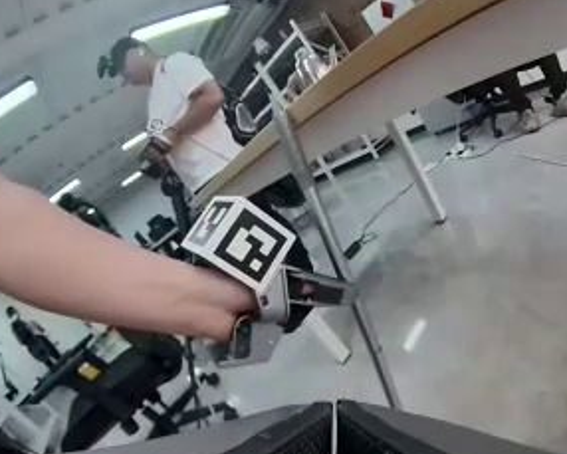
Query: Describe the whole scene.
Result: The tilted view shows a bare arm with a device bearing a black-and-white marker cube, next to a long table with metal legs. Behind it, a person in a white T-shirt and dark cap stands with headgear on, looking down. The room has a shiny grey floor, bright ceiling lights, chairs and cables.
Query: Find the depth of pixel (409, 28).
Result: 0.6 feet
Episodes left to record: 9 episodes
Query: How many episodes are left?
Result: 9 episodes
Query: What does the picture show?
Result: An arm with a marker cube and a gripper-like device reaches beside a table in a workshop-like room, with a person in a white T-shirt behind.
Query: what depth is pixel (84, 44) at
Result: 8.0 feet
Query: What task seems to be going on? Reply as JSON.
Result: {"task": "using a hand-worn or hand-held device with a marker cube beside a table"}
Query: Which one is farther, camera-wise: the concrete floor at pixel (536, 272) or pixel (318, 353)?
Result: pixel (318, 353)
